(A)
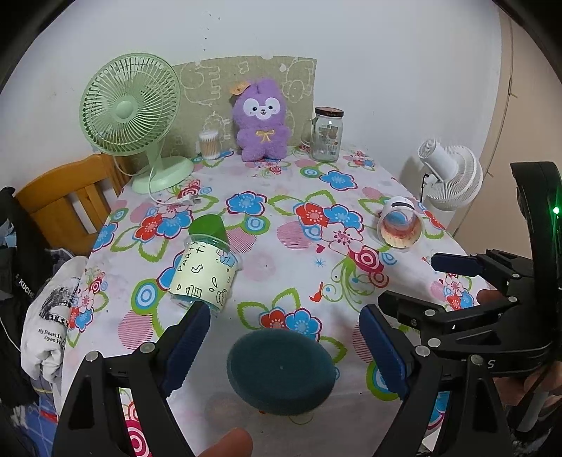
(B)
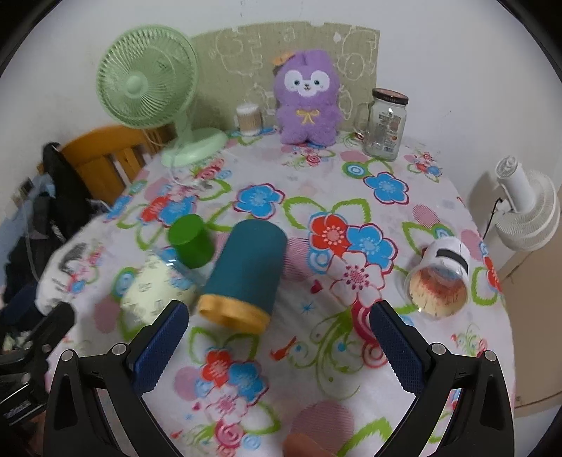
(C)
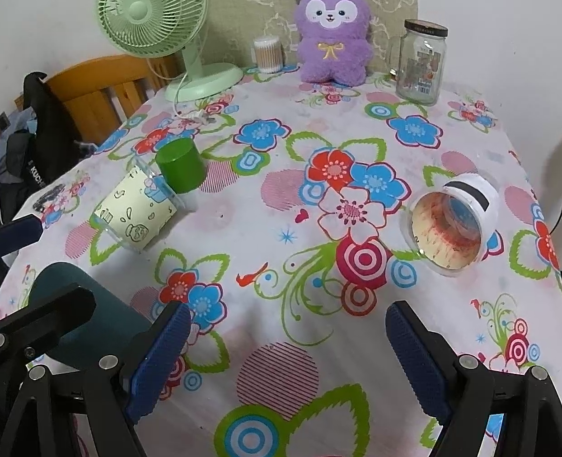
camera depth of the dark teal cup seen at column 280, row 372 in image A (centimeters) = 10.1
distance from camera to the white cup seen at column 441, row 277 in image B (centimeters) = 21.2
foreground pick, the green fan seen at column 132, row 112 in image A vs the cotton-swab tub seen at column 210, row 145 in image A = green fan
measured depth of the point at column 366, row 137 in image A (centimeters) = 64.8
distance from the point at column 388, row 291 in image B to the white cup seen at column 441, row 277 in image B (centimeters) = 8.0
